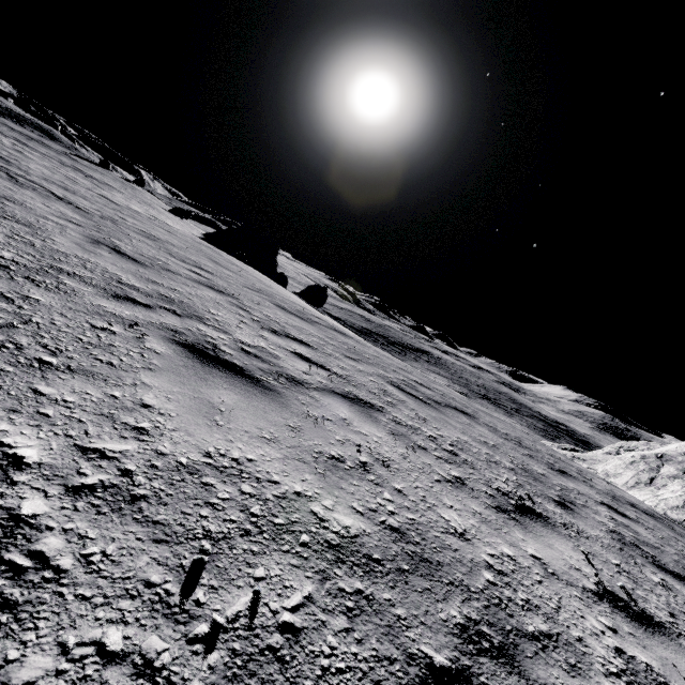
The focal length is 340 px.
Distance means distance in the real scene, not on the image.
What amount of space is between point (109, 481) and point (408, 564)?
1.53 meters

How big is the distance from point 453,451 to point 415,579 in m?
2.77

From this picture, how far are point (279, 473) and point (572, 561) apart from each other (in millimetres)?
2708

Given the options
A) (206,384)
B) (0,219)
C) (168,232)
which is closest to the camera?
(206,384)

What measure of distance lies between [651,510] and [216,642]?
11.0m

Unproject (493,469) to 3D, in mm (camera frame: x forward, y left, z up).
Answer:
(4477, -1979, -1658)

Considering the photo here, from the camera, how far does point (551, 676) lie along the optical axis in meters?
1.59

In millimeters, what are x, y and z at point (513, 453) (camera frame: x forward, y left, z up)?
(6070, -3026, -1963)

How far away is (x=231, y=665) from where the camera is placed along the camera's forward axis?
1046 mm

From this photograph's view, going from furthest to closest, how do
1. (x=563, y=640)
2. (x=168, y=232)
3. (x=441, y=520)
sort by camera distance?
(x=168, y=232), (x=441, y=520), (x=563, y=640)

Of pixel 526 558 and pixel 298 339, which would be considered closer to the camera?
pixel 526 558

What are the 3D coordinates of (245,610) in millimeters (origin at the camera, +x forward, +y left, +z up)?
(1220, 345, -955)

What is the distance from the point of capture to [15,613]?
0.92m

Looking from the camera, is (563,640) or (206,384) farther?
(206,384)

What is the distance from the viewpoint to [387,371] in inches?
302

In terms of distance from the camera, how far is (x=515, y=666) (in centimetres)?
155

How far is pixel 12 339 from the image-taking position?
208cm

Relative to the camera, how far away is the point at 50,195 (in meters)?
8.21

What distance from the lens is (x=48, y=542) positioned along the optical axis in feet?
3.70

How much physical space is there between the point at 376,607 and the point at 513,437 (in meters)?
7.38

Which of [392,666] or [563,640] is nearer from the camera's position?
[392,666]

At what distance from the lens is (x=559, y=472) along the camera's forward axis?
21.2 feet

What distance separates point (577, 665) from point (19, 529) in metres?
2.55
